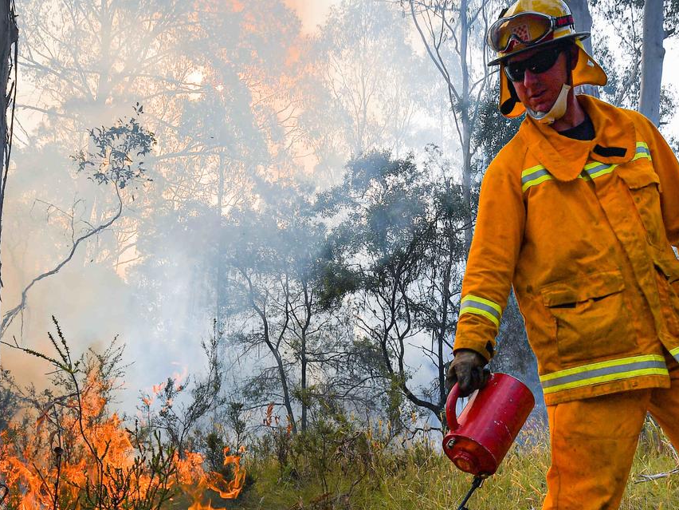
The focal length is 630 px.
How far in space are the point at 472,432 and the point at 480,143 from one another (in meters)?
13.7

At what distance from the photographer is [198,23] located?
96.7 feet

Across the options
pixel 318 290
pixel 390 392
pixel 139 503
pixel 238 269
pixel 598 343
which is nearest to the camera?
pixel 598 343

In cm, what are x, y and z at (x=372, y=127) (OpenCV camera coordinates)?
(168, -653, 3234)

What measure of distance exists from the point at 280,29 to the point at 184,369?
56.4 ft

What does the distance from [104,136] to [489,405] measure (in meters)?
10.5

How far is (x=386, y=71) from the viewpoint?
1262 inches

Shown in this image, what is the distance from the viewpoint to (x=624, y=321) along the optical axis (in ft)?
6.44

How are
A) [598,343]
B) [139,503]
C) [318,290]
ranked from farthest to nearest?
[318,290]
[139,503]
[598,343]

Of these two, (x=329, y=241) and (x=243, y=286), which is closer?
(x=329, y=241)

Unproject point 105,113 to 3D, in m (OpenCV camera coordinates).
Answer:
(-10.85, -6.54, 28.81)

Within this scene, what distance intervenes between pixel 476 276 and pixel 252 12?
1226 inches

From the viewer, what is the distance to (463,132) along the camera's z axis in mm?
18294

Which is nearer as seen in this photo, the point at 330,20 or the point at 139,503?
the point at 139,503

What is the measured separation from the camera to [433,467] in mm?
5416

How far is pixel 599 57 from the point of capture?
17.1 metres

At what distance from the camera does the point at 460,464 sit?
7.05 feet

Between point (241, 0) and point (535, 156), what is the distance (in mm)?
31313

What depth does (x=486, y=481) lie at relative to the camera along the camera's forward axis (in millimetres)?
4615

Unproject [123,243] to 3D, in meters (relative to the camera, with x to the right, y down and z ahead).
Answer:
(-10.01, -0.56, 28.81)

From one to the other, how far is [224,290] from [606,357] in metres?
16.2

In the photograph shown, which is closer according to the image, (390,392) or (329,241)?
(390,392)

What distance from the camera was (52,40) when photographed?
28.8 metres
